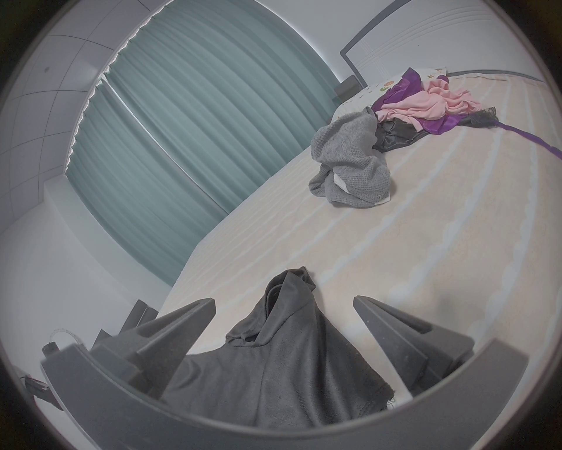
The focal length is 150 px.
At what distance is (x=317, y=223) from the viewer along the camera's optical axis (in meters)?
0.278

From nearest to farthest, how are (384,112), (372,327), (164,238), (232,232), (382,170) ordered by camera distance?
(372,327)
(382,170)
(384,112)
(232,232)
(164,238)

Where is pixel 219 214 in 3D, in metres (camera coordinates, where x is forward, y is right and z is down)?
(1.547, -0.655, -0.120)

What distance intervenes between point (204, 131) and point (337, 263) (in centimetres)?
152.9

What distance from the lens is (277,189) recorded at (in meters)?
0.673

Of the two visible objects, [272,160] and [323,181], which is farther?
[272,160]

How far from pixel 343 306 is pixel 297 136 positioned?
4.753 ft

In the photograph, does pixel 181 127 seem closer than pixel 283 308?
No

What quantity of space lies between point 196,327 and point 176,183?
5.592ft

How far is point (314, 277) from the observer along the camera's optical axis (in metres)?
0.196

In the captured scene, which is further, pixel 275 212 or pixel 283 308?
pixel 275 212

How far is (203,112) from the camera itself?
1073mm

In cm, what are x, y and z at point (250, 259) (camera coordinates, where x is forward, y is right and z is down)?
(35.8, -7.1, 8.2)

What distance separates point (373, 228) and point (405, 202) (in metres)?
0.061

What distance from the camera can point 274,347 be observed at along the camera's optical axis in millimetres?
136

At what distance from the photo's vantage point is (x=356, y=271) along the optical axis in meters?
0.159

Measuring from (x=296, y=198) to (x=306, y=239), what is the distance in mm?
198

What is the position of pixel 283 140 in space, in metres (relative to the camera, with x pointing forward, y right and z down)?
(1.279, 0.029, -0.771)

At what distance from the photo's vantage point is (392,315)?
0.198 feet

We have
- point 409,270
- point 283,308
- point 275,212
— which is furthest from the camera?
point 275,212

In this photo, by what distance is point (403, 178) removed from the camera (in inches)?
7.81

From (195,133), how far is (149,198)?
0.908 metres

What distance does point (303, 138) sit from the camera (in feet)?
4.208
